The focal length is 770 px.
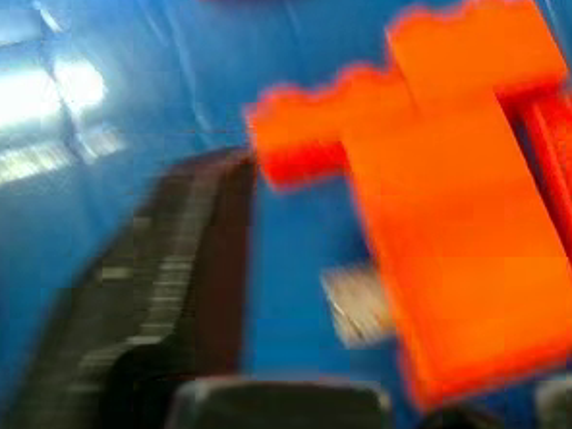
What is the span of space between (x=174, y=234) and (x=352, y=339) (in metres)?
0.07

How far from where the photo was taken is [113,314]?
2.73 inches

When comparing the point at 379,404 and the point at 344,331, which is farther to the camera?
the point at 344,331

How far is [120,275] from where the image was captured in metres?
0.07

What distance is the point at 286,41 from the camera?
0.15m

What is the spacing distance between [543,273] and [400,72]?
43 mm

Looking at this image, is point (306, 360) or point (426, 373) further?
point (306, 360)

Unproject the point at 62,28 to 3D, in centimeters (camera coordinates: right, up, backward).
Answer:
(-4.4, 3.7, -15.4)

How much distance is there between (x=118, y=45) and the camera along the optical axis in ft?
0.50

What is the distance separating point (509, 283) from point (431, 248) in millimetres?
14

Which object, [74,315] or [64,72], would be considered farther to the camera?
[64,72]

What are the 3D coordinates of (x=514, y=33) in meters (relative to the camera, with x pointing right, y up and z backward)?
(0.041, 0.033, -0.133)

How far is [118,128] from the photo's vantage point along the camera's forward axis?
15.2cm

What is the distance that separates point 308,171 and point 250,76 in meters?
0.02

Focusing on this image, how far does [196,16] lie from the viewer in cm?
15.3

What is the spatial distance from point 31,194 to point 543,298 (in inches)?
3.82

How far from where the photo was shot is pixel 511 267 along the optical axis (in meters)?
0.12

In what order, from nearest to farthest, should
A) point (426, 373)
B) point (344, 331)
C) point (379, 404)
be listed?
point (379, 404), point (426, 373), point (344, 331)

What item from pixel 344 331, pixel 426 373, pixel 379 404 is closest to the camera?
pixel 379 404

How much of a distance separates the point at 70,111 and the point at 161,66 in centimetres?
2.0

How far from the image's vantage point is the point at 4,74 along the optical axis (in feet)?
0.51

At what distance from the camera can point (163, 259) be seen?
0.244 feet

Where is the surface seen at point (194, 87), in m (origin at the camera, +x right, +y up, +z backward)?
(-0.018, 0.025, -0.152)
